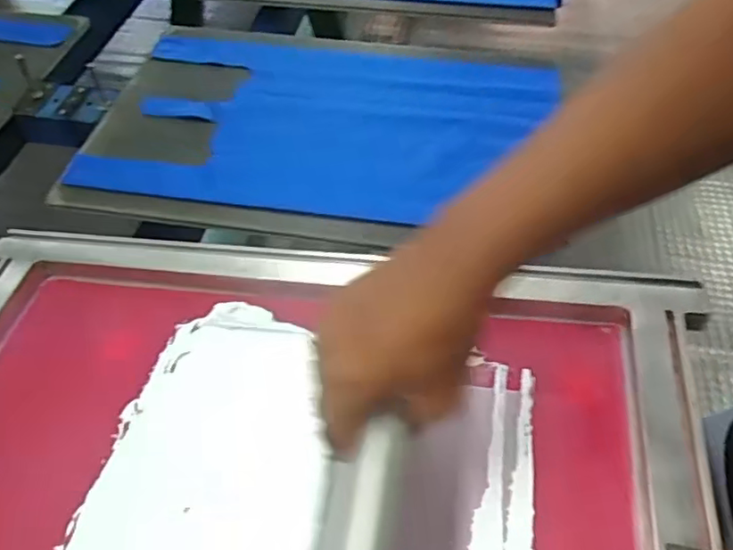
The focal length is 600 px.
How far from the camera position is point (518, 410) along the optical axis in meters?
0.461

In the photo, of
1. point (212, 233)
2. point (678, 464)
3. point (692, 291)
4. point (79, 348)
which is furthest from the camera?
point (212, 233)

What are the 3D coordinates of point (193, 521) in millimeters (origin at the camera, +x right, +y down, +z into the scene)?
(-128, 183, 440)

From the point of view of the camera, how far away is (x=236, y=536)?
43.0cm

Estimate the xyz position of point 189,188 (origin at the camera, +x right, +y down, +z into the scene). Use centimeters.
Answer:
(-20.5, -10.0, 69.3)

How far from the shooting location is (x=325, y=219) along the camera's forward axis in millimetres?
671

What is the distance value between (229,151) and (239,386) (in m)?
0.345

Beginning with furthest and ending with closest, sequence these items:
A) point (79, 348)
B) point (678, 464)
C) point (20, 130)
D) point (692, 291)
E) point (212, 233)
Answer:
1. point (20, 130)
2. point (212, 233)
3. point (79, 348)
4. point (692, 291)
5. point (678, 464)

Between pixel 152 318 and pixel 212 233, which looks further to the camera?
pixel 212 233

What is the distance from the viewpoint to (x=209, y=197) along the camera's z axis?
69.2 cm

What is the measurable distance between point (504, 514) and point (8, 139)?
2.546 ft

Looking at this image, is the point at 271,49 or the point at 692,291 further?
the point at 271,49

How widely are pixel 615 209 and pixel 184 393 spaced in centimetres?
37.0

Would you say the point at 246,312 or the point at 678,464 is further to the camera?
the point at 246,312

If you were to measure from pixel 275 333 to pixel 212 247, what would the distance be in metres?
0.114

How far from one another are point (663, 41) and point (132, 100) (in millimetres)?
650

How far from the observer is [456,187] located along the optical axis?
717 mm

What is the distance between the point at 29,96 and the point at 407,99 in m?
0.510

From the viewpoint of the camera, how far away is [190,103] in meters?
0.788

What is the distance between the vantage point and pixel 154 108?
0.772 m

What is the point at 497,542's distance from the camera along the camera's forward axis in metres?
0.407

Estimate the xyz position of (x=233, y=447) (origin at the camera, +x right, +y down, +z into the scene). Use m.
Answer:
(-0.107, 0.139, 0.479)

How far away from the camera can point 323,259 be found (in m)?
0.551
